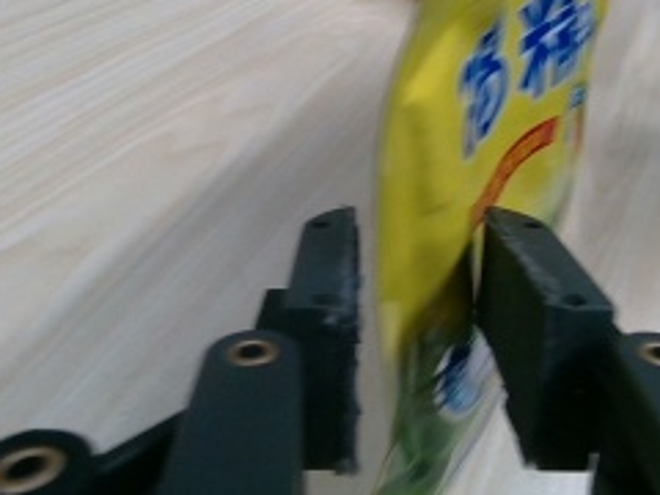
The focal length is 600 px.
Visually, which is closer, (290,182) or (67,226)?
(67,226)

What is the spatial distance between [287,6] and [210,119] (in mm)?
128

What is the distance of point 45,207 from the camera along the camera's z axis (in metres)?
0.230

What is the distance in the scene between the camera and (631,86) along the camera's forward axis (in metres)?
0.387

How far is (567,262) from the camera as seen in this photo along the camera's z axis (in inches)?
3.28

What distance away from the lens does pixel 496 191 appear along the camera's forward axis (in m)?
0.108

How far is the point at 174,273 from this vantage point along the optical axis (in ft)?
0.725

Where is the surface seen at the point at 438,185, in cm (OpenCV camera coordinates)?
(1.6, -0.9, 8.6)

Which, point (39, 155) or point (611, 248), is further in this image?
point (611, 248)

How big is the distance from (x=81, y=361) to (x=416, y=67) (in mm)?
158

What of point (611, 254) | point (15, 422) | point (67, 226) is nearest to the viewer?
point (15, 422)

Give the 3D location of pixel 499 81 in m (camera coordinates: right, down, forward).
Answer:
(0.027, -0.027, 0.093)

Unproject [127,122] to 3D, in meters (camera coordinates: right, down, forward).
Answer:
(-0.090, -0.057, 0.270)

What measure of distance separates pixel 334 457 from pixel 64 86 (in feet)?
0.832

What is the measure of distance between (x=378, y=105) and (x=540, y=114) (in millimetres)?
198

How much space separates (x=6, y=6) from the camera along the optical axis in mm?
311

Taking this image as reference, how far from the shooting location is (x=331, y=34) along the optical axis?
354 millimetres

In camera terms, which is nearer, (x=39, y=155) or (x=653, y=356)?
(x=653, y=356)

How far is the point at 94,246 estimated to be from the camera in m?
0.222

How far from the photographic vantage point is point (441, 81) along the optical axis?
0.260ft

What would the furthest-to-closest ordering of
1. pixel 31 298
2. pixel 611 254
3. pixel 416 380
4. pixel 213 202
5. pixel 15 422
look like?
1. pixel 611 254
2. pixel 213 202
3. pixel 31 298
4. pixel 15 422
5. pixel 416 380

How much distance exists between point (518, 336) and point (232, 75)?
25.9 cm

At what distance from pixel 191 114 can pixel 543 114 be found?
195 millimetres
